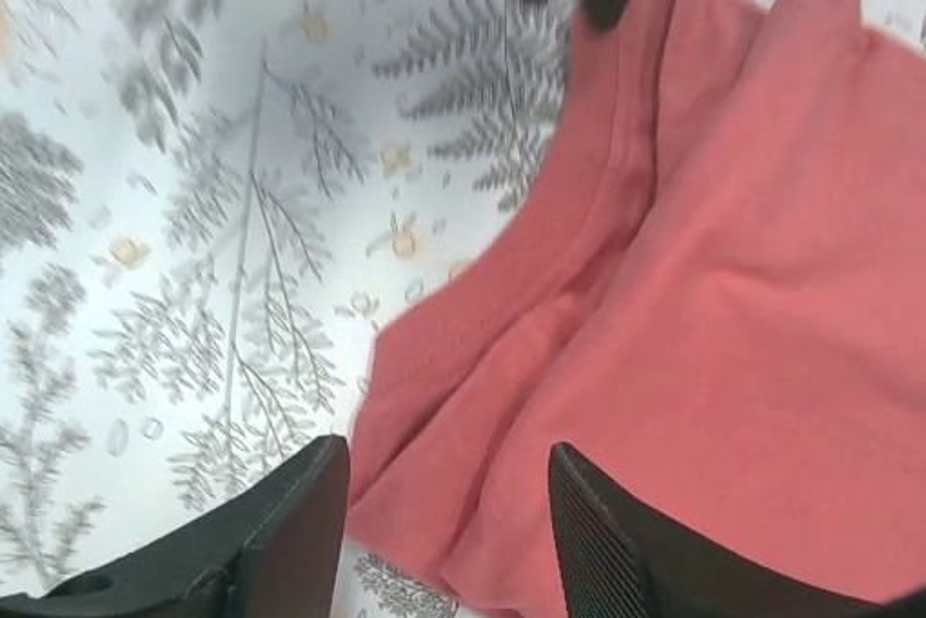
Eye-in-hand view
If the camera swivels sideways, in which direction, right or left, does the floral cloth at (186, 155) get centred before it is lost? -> left
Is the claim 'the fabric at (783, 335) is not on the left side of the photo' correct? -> yes
